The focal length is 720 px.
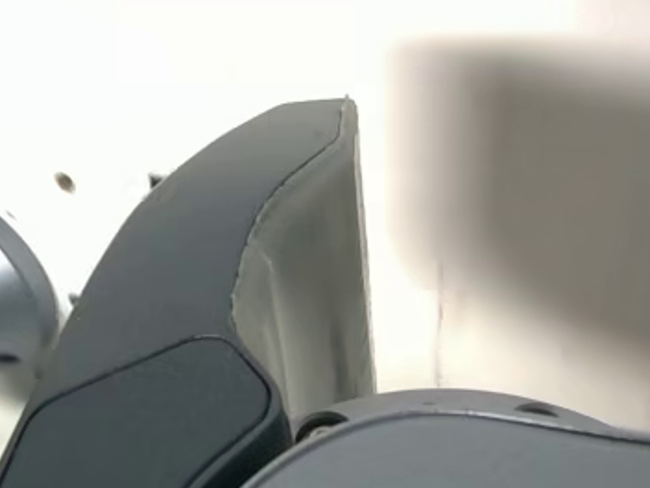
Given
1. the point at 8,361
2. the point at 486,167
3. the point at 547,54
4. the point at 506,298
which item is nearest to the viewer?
the point at 547,54

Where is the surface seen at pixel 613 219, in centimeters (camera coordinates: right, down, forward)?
(8.6, -0.8, 21.2)

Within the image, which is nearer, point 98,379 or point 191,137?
point 98,379

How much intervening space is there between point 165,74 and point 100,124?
0.039 m

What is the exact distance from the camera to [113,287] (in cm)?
8.3

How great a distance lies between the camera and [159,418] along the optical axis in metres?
0.069

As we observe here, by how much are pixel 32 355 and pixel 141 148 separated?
0.140m

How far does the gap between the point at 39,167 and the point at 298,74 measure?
0.126 meters

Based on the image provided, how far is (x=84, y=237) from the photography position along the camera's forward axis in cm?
30.3

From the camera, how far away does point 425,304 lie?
258 millimetres

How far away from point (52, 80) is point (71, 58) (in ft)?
0.047

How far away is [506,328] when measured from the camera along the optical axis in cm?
25.2

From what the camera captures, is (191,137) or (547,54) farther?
(191,137)

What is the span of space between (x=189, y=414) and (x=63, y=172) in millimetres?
237

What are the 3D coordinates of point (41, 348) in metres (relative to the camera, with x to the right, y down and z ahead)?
(-0.133, 0.048, 0.347)

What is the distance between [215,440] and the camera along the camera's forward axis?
0.067 metres

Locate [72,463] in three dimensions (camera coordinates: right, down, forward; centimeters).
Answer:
(-2.3, 1.9, 6.7)

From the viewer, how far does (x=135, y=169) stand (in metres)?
0.270

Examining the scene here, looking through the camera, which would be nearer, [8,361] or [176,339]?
[176,339]

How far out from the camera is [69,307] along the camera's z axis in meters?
0.334

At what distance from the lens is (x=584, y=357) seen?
0.247m

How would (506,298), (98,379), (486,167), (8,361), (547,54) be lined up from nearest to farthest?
(98,379)
(547,54)
(486,167)
(506,298)
(8,361)
